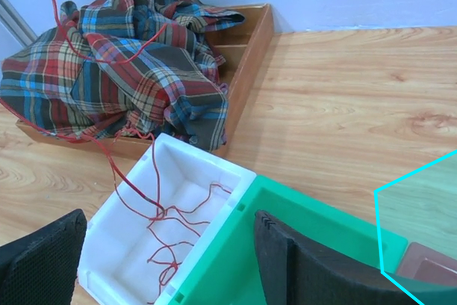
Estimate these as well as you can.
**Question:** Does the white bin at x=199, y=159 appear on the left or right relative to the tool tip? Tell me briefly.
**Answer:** I'd say right.

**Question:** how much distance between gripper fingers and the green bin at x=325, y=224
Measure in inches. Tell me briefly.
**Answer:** It measures 6.3 in.

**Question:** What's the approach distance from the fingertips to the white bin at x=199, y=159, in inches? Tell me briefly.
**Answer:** I'd say 5.4 in.

